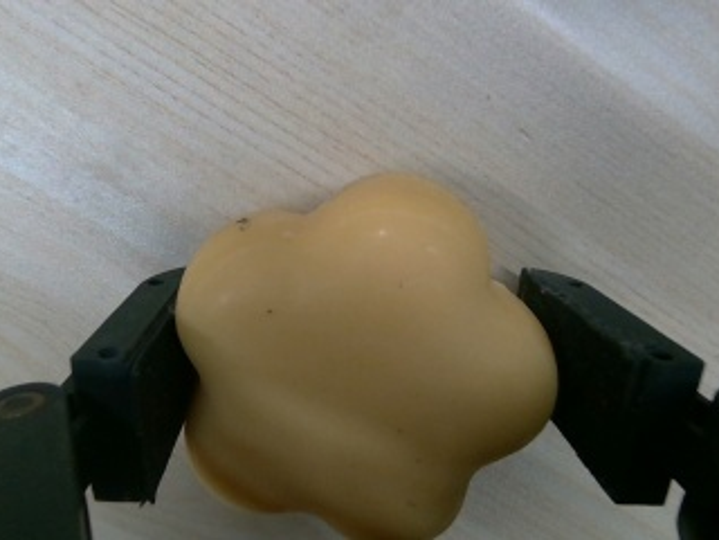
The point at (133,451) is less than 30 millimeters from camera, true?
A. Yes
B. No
B

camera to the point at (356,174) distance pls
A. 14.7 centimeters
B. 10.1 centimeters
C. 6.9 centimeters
B

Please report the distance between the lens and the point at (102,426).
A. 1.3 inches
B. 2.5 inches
B

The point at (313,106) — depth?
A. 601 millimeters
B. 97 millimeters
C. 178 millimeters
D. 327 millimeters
B

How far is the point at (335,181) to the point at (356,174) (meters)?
0.004 meters

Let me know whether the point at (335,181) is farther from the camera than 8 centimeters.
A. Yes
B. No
A

